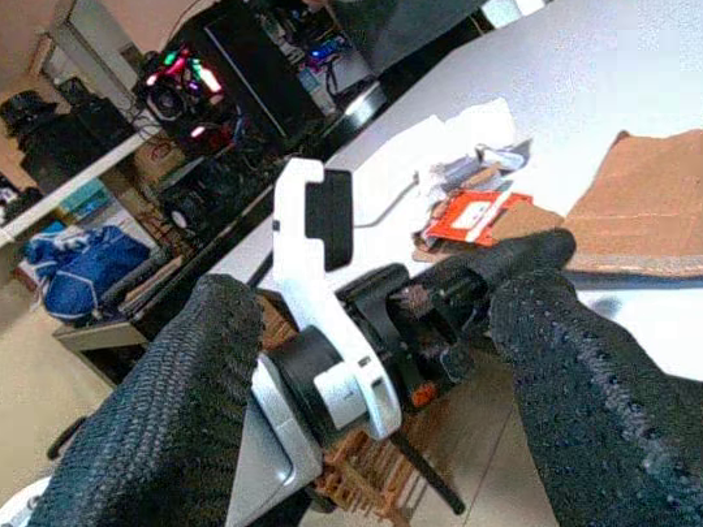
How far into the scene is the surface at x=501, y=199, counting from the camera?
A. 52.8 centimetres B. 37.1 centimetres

B

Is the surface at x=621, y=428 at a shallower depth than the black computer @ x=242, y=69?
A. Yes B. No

A

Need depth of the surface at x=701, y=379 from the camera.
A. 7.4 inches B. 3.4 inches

A

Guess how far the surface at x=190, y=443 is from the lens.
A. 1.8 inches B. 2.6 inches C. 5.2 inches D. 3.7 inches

B

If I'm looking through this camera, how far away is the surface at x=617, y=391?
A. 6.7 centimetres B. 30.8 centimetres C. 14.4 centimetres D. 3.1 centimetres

A

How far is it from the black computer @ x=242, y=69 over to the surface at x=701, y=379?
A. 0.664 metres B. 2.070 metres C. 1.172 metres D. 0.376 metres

C

